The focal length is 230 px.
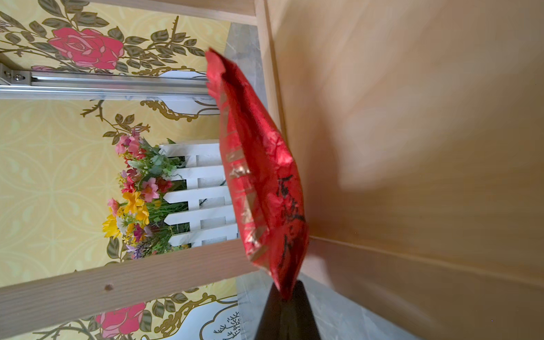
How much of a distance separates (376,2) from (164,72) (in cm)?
57.7

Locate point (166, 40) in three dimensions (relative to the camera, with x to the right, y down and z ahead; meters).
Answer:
(-0.197, -0.228, 0.438)

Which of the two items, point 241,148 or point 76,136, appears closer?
point 241,148

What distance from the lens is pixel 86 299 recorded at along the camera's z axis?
0.12 metres

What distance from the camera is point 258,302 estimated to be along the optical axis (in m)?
0.34

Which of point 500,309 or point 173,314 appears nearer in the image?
point 500,309

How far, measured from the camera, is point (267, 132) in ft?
0.32

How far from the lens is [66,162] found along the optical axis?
19.88 inches

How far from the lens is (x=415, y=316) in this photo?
0.06 meters

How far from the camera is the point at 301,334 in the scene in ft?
0.22

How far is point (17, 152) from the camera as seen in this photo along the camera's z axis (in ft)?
1.58

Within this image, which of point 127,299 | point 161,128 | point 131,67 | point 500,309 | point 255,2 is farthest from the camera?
point 161,128

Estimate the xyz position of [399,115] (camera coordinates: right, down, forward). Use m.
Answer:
(0.035, -0.014, 0.062)

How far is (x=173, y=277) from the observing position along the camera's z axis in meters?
0.13

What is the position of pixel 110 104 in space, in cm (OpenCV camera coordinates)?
(-36.6, -14.0, 54.3)

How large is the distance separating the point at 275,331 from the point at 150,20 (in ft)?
1.53

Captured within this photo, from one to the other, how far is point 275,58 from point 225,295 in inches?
21.79

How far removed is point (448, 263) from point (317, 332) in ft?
0.13

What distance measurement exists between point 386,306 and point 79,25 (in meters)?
0.53

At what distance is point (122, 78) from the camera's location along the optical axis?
1.743ft

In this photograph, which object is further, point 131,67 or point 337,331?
point 131,67

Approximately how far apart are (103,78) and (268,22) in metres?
0.53

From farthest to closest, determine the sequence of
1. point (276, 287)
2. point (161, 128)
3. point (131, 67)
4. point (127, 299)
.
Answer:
point (161, 128) → point (131, 67) → point (127, 299) → point (276, 287)
